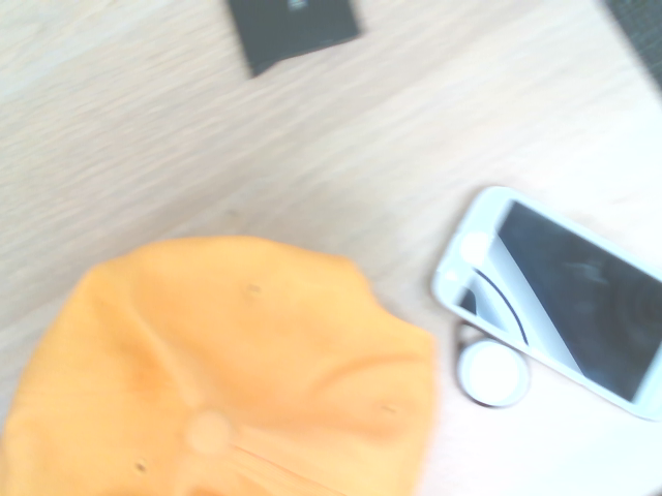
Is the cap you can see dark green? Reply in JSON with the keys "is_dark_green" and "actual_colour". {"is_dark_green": false, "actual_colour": "orange"}
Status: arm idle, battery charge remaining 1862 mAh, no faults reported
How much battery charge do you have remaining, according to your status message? 1862 mAh
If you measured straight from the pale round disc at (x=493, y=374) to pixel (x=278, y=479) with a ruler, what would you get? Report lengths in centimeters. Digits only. 12.6
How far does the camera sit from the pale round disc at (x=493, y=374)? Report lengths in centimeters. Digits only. 31.2
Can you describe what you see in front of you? I'm looking down at a pale wood-grain surface with an orange cap in the lower left. On the right is a white smartphone with a dark, reflective screen, and a small pale round object sits beside it. Part of a flat black item is visible at the top edge.
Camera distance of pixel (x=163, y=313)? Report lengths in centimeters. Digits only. 26.8
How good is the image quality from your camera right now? The image is bright but blurry, with washed-out areas on the right.
